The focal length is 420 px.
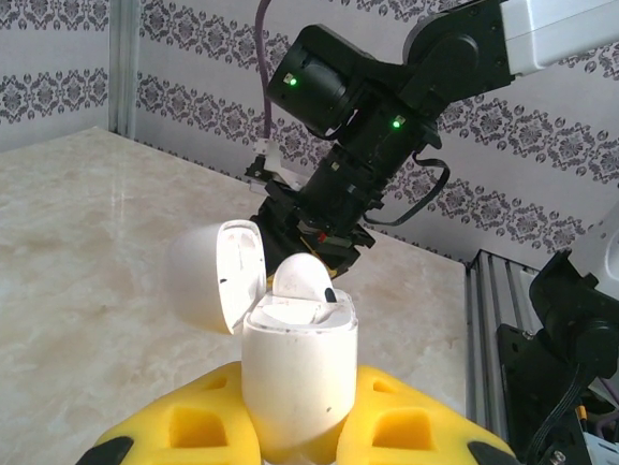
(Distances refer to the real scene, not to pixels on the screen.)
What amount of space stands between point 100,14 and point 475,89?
2.285ft

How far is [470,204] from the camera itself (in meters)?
0.709

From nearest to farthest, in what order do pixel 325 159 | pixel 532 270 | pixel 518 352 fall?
pixel 325 159 < pixel 518 352 < pixel 532 270

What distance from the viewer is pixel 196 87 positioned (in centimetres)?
77.9

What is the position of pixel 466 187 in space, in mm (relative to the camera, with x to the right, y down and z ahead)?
(256, -74, 700)

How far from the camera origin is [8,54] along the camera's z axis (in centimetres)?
59.1

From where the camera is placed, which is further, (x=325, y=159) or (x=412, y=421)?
(x=325, y=159)

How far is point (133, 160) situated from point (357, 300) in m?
0.448

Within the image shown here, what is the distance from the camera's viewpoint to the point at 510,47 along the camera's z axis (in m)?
0.283

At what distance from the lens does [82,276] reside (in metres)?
0.433

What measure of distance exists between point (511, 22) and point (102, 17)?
0.708 metres

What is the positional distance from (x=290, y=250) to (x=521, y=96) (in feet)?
1.574

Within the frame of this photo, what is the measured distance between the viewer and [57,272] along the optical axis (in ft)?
1.412

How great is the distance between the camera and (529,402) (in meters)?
0.424

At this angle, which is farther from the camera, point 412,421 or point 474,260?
point 474,260

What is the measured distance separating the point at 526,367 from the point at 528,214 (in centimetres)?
32.6

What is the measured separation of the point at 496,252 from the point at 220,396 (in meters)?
0.734

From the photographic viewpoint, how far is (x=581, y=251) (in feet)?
1.269

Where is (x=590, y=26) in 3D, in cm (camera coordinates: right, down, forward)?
(18.1, -13.3, 27.7)

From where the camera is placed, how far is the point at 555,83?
0.606 meters

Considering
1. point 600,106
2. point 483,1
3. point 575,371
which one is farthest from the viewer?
point 600,106

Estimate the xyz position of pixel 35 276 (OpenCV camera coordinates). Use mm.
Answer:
(-278, 45, 416)

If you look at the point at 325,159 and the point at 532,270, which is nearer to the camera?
the point at 325,159
